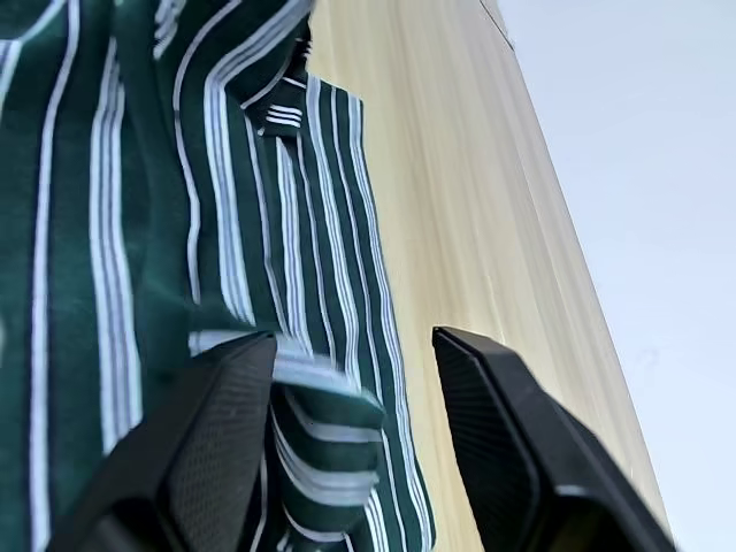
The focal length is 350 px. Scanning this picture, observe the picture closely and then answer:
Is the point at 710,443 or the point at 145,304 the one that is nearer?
the point at 145,304

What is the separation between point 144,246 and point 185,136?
1.89 inches

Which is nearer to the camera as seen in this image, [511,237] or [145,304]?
[145,304]

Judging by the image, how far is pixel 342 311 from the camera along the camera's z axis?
0.628 ft

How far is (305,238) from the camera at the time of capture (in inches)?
7.28

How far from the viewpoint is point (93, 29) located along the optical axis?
4.83 inches

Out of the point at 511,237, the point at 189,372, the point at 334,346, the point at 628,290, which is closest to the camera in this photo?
the point at 189,372

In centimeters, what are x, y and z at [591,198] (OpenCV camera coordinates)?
(36.9, -16.1, 57.5)

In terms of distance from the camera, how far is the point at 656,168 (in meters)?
0.52

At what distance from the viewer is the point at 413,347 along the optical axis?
0.743 feet

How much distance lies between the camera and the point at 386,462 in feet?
0.59

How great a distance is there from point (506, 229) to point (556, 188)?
275 millimetres

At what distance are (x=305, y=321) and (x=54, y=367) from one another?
9.2 centimetres

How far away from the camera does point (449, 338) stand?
0.09 meters

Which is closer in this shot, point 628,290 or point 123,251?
point 123,251

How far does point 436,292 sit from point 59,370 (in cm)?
22.0

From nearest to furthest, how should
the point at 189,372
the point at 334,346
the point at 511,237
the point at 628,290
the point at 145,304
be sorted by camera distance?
the point at 189,372
the point at 145,304
the point at 334,346
the point at 511,237
the point at 628,290

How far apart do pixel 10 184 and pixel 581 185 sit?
68.9 cm

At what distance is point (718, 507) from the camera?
44.1cm

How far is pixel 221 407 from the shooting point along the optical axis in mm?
67

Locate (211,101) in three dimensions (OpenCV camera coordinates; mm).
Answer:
(-65, -82, 147)

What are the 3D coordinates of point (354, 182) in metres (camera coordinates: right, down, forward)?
(-0.008, -0.075, 0.228)

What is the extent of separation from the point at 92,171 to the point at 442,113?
13.40 inches
